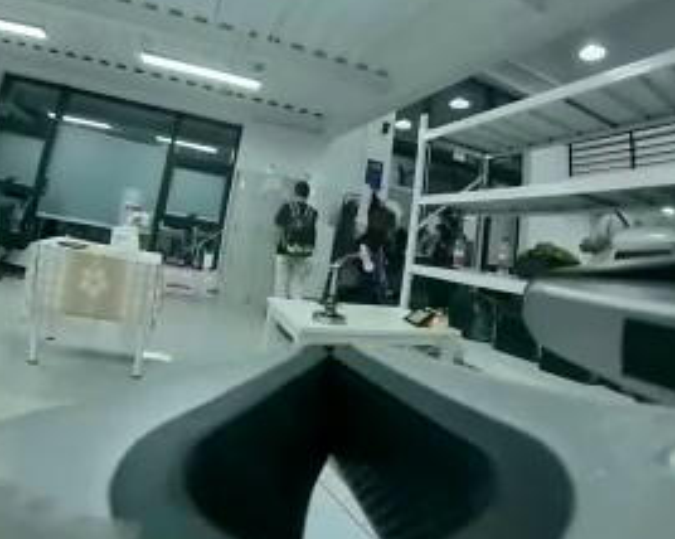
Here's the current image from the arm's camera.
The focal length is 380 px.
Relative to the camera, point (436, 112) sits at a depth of 6.50 m.
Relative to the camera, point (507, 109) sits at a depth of 1.67 m.
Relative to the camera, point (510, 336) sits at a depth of 1.89 m.
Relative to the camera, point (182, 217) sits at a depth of 4.41 m.
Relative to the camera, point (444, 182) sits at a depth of 6.73 m.
